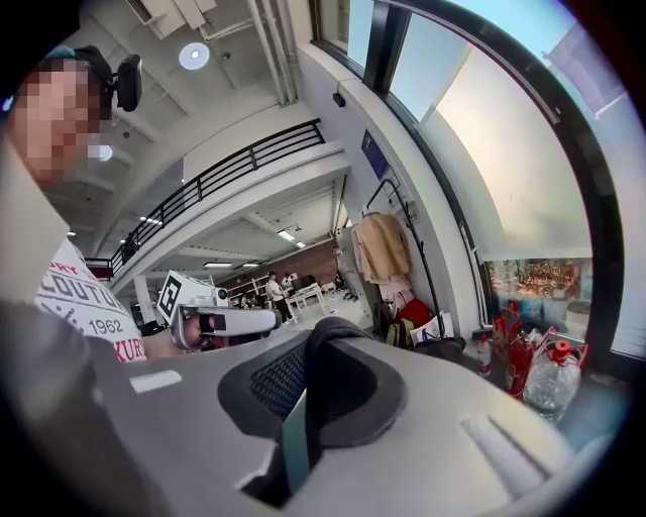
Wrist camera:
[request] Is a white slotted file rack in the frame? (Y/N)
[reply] N
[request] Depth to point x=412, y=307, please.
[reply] 1.42 m
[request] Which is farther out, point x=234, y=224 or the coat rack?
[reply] point x=234, y=224
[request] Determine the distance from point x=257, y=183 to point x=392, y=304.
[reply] 2.60 m
